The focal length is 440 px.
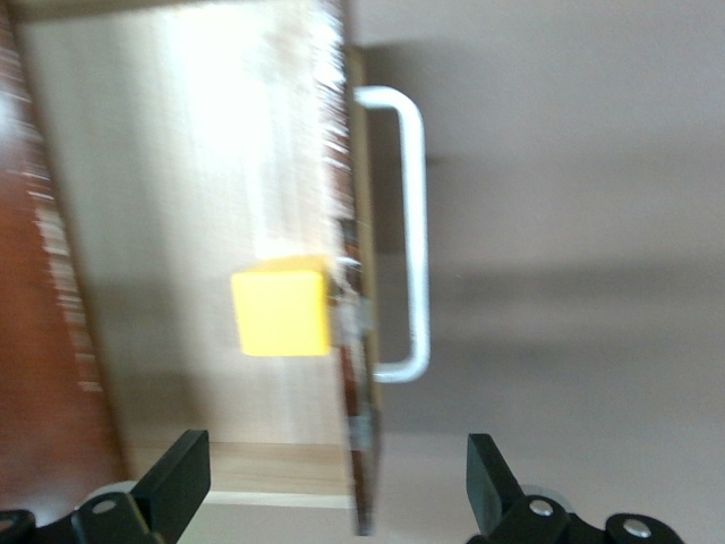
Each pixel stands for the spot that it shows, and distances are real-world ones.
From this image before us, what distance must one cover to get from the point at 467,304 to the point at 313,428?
0.177 metres

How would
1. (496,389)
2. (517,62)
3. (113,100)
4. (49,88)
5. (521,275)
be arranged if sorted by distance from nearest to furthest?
(49,88)
(113,100)
(517,62)
(521,275)
(496,389)

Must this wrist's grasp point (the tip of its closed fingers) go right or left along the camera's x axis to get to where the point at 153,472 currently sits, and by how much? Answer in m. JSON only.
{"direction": "left", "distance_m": 0.050}

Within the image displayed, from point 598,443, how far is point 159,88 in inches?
18.26

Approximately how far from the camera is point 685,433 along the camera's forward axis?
396 mm

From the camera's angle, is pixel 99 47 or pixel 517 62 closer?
pixel 99 47

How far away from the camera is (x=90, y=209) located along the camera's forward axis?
0.267 metres

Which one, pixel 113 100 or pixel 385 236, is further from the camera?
pixel 385 236

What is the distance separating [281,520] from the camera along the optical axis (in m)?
0.499

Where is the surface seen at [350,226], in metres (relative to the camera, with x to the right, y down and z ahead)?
(-0.008, -0.025, 0.220)

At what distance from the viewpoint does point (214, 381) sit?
1.019ft

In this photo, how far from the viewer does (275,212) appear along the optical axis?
0.288m

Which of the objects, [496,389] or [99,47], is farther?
[496,389]

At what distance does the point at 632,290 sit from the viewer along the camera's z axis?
37.3 centimetres

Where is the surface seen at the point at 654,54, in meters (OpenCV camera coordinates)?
(0.216, -0.167, 0.327)

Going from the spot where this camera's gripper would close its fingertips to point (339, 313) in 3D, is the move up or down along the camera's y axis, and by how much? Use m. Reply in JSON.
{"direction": "up", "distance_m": 0.043}

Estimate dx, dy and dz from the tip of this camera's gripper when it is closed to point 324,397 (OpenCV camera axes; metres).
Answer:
(-0.019, 0.024, 0.150)

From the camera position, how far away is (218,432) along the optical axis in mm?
319

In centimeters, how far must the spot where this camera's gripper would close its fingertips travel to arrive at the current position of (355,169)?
12.8

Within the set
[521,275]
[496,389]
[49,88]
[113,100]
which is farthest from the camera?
[496,389]

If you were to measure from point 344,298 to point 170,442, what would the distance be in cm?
18.0

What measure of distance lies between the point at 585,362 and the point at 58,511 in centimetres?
40.9

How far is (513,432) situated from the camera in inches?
16.75

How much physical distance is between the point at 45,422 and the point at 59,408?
0.047ft

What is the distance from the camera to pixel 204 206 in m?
0.283

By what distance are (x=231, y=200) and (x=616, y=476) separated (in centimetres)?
42.9

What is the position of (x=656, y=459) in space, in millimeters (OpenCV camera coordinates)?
(272, 171, 407)
